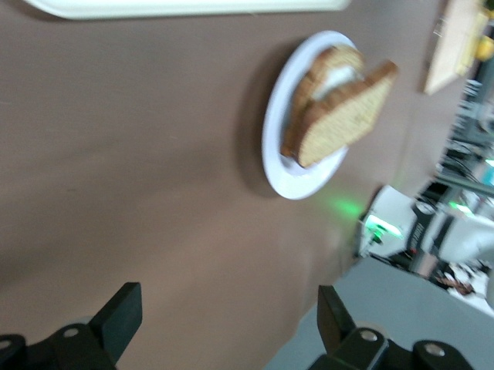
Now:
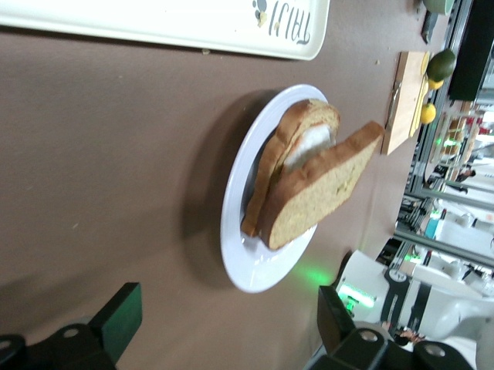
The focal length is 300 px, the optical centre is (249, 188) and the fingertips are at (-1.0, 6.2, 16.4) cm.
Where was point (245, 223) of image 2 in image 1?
[283, 147]
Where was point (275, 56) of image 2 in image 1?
[308, 11]
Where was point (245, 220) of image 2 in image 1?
[283, 145]
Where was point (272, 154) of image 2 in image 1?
[301, 90]
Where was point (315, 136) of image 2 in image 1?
[337, 74]
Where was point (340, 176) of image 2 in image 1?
[357, 107]
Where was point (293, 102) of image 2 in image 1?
[320, 47]
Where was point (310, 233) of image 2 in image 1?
[337, 160]
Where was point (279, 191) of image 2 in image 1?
[306, 118]
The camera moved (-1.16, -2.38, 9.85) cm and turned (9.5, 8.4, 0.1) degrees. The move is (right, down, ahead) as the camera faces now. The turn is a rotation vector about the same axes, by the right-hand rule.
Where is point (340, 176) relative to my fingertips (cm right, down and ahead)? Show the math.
Same point in image 1: (357, 107)
Lens distortion: small
With the camera's turn undone = (357, 107) rotated by (-9.5, -8.4, -0.1) degrees = (307, 161)
Shift in x = 307 - 340 = -33 px
Pixels from centre = 307 - 249 = 58 px
Depth = (focal length * move right - pixels from centre * move ahead) / shift = (300 * (-1.16) - 58 * 9.85) / (-33) = (-348 - 571.3) / (-33) = -919.3 / (-33) = 27.9 cm
Right of the camera = (x - centre x) * depth / focal length = (340 - 249) * 27.9 / 300 = 8.5 cm
Down from the camera = (y - centre y) * depth / focal length = (176 - 188) * 27.9 / 300 = -1.1 cm
Offset = (right, down, depth) - fingertips = (8.5, -1.1, 27.9) - (-1.0, 6.2, 16.4) = (9.5, -7.3, 11.5) cm
If I closed now, would that point be between the fingertips? no
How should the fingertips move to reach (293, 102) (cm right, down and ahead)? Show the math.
Same point in image 1: (320, 47)
Lens distortion: small
With the camera's turn undone = (320, 47) rotated by (-9.5, -8.4, -0.1) degrees = (272, 106)
Shift in x = 272 - 293 = -21 px
Pixels from centre = 272 - 249 = 23 px
Depth = (focal length * move right - pixels from centre * move ahead) / shift = (300 * (-1.16) - 23 * 9.85) / (-21) = (-348 - 226.55) / (-21) = -574.55 / (-21) = 27.4 cm
Right of the camera = (x - centre x) * depth / focal length = (293 - 249) * 27.4 / 300 = 4.0 cm
Down from the camera = (y - centre y) * depth / focal length = (102 - 188) * 27.4 / 300 = -7.9 cm
Offset = (right, down, depth) - fingertips = (4.0, -7.9, 27.4) - (-1.0, 6.2, 16.4) = (5.0, -14.1, 11.0) cm
If I closed now, would that point be between the fingertips? no
